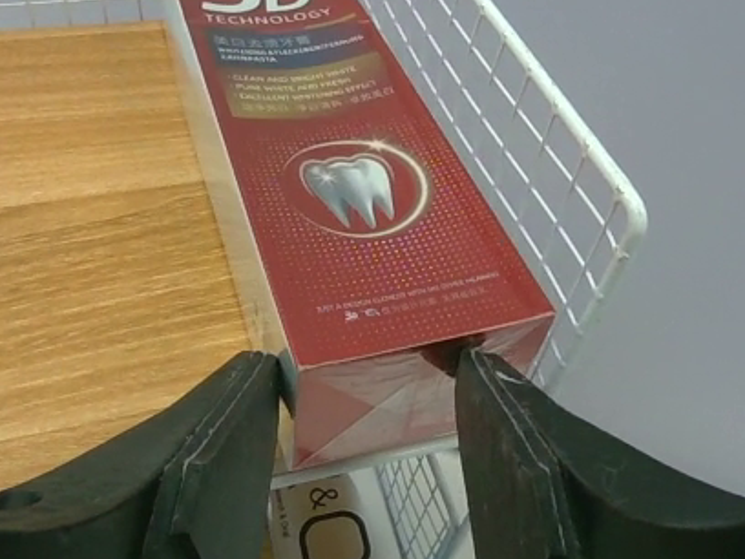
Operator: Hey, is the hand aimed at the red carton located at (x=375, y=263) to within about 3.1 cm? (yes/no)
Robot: Yes.
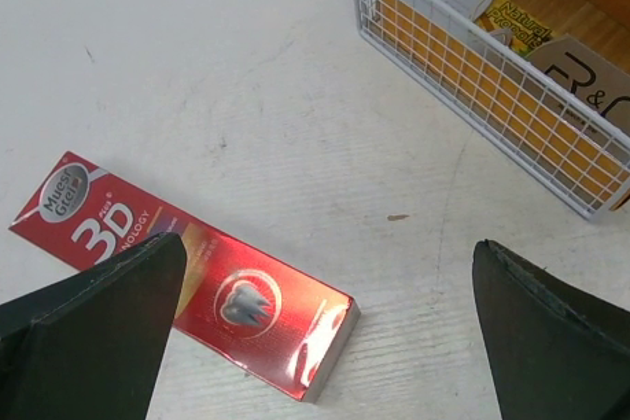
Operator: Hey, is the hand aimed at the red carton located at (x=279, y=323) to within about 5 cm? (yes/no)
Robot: No.
